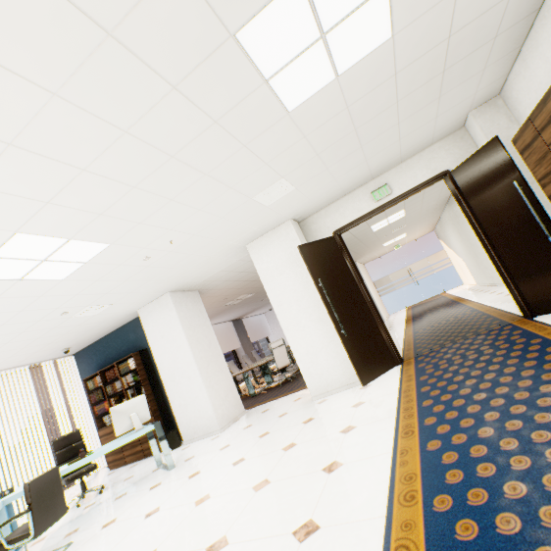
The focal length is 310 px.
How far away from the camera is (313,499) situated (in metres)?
2.31

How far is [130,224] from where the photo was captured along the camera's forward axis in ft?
11.6

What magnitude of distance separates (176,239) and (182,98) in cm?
238

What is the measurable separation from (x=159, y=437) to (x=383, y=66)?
18.8 ft

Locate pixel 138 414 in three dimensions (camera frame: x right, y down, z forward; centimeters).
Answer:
(-228, 231, 517)

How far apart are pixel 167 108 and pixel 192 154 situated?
1.95ft

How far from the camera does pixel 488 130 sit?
442 centimetres

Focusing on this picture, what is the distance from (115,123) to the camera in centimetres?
222

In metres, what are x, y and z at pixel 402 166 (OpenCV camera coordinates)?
(2.10, -1.80, 5.23)

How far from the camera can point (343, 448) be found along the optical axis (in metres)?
2.95

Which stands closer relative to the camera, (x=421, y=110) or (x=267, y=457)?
(x=267, y=457)

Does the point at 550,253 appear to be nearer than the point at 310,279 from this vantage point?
Yes

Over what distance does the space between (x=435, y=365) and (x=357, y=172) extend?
9.87 feet

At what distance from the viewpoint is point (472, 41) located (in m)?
3.05

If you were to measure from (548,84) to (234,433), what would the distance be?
636cm

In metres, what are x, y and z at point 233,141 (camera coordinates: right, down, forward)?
(-0.39, -1.24, 2.95)

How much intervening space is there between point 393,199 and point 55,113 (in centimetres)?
468

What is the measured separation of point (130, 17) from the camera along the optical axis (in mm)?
1663

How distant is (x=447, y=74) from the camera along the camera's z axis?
3386mm

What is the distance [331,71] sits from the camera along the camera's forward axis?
2.63m

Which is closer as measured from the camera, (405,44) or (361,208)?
(405,44)

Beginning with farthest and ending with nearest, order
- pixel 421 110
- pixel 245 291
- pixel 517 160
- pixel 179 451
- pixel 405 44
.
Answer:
pixel 245 291
pixel 179 451
pixel 517 160
pixel 421 110
pixel 405 44

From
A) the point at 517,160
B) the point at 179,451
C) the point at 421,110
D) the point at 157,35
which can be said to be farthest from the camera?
the point at 179,451
